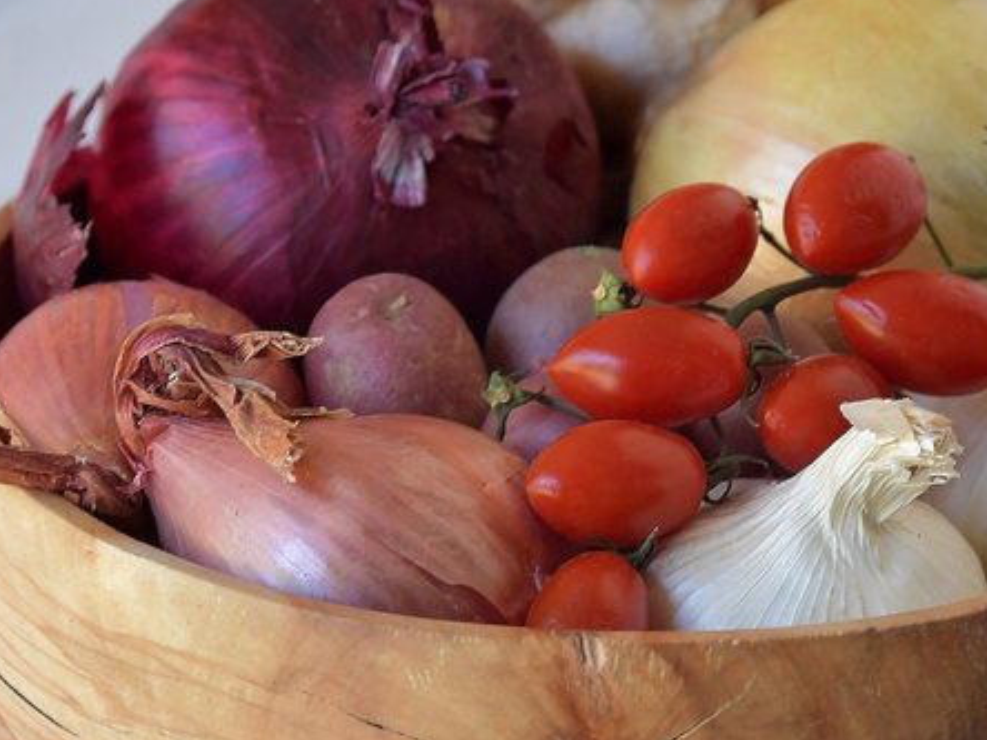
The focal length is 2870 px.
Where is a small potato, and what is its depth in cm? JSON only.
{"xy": [396, 352], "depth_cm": 47.8}
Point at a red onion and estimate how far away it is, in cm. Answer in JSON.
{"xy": [336, 138], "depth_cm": 51.1}
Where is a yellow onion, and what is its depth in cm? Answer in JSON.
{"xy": [923, 114], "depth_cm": 52.3}
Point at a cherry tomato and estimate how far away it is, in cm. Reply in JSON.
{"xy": [928, 330], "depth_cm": 45.2}
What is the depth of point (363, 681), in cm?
41.1
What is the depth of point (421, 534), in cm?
43.6
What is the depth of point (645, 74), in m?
0.586
